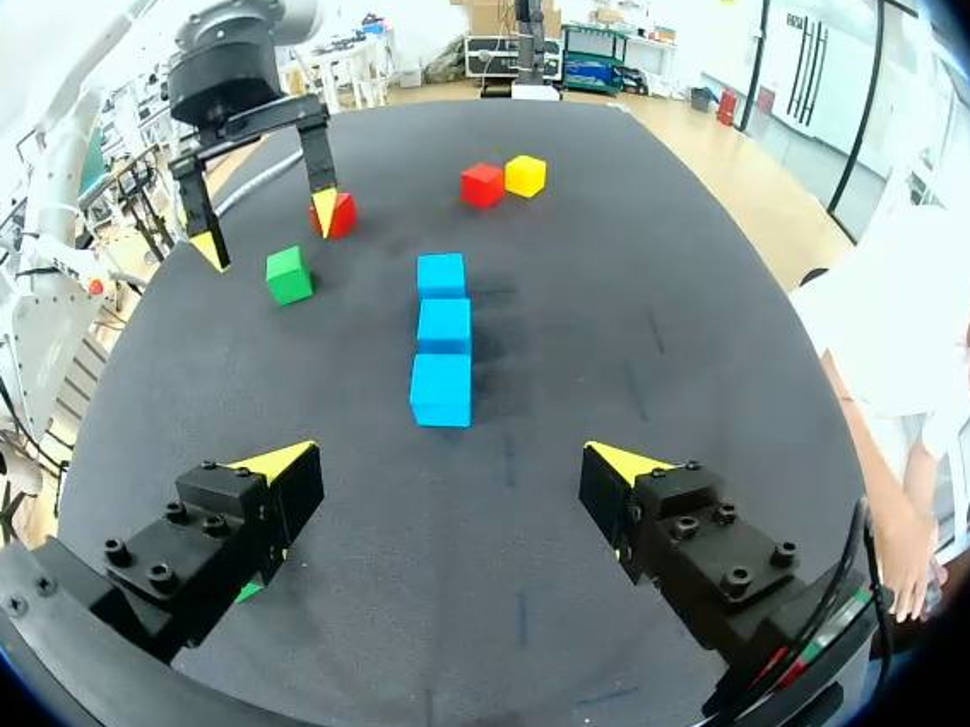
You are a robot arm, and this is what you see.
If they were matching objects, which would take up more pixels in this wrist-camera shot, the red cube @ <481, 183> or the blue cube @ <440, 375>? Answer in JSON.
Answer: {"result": "the blue cube"}
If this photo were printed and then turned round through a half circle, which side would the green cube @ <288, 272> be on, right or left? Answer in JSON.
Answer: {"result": "right"}
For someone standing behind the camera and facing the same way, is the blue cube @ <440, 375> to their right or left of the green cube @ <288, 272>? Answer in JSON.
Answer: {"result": "right"}
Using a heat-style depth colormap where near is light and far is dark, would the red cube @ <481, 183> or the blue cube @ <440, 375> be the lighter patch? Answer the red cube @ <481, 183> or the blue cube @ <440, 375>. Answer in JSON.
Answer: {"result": "the blue cube"}
